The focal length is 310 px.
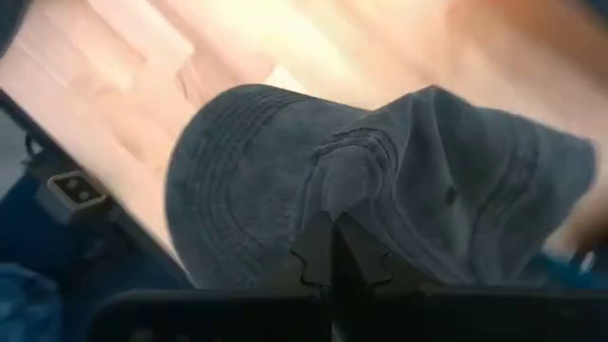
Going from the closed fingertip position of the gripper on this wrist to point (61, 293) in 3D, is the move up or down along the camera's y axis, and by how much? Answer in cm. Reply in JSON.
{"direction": "down", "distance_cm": 14.4}

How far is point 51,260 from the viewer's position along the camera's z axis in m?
0.402

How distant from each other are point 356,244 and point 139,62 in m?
0.354

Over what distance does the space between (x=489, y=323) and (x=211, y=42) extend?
350mm

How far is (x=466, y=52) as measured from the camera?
0.298 metres

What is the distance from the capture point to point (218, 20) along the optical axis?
0.321 meters

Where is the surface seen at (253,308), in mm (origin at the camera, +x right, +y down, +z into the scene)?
(-6, 15, 34)

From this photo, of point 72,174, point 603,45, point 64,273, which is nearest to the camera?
point 603,45

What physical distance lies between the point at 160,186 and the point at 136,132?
0.067m

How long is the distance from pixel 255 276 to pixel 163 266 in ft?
0.975

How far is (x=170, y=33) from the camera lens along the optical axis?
1.081ft

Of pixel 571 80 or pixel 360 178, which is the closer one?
pixel 360 178

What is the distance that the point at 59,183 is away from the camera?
0.333 metres

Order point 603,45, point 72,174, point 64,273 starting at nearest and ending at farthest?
point 603,45 → point 72,174 → point 64,273

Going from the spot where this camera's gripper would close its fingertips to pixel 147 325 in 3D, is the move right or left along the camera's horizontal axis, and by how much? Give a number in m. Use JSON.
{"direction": "left", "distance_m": 0.028}

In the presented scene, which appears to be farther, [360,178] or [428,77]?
[428,77]

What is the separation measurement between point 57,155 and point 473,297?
45.8cm

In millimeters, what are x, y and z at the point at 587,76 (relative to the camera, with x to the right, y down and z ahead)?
(270, -91, 288)

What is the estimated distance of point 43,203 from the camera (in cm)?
33.2

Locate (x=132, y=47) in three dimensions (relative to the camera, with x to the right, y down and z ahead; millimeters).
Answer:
(-187, -139, 337)

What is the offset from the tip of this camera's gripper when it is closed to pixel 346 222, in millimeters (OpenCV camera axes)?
(3, -3, -15)

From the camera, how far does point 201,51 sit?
0.328 meters

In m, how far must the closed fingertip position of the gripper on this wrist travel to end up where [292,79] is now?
0.243

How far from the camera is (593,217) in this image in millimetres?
306

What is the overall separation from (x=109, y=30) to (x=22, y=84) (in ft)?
0.431

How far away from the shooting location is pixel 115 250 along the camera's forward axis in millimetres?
385

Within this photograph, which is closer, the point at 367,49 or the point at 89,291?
the point at 367,49
